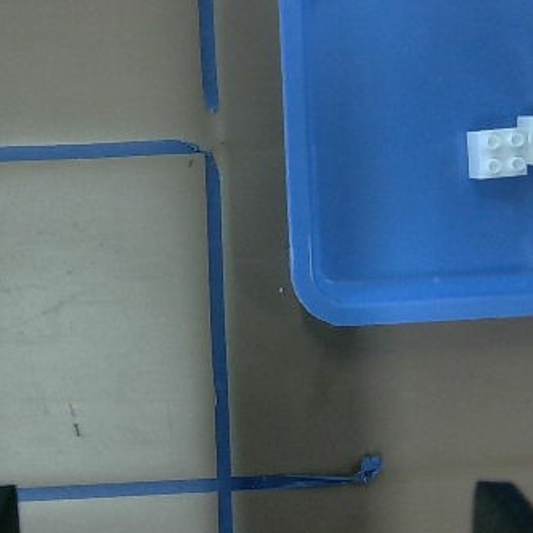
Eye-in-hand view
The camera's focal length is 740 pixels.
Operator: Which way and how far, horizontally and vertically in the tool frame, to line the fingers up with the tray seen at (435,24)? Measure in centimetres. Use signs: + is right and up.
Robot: (15, 16)
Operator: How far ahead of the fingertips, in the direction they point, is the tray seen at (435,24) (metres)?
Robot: 0.36
